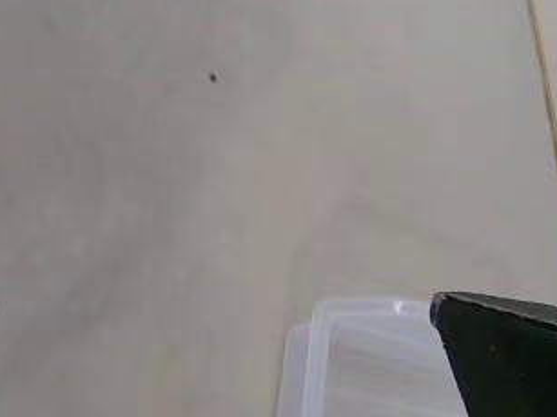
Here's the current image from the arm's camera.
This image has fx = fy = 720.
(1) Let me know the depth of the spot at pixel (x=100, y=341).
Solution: around 192 millimetres
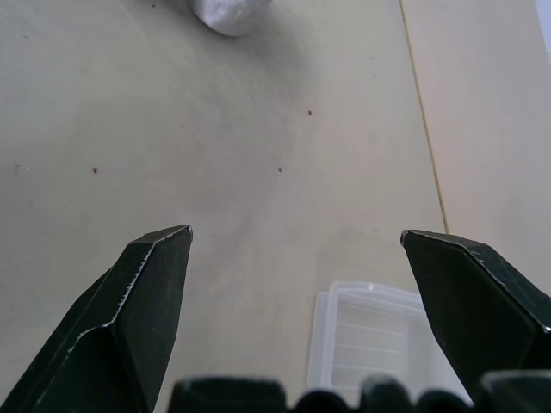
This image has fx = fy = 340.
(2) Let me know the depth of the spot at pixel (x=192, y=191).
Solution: around 192 millimetres
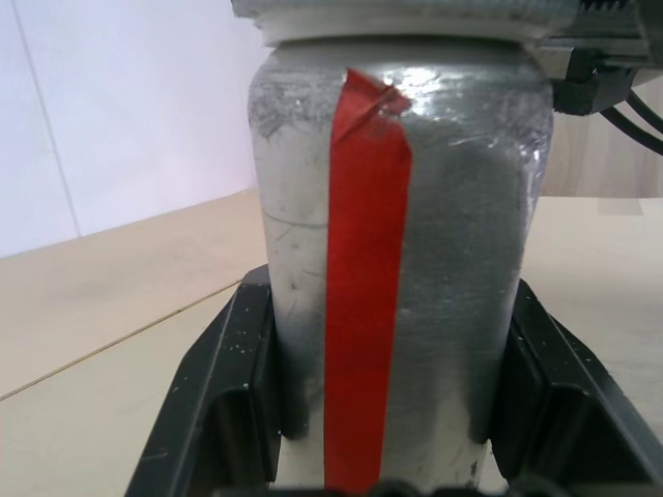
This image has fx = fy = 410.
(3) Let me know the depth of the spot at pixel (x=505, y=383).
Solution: around 66 millimetres
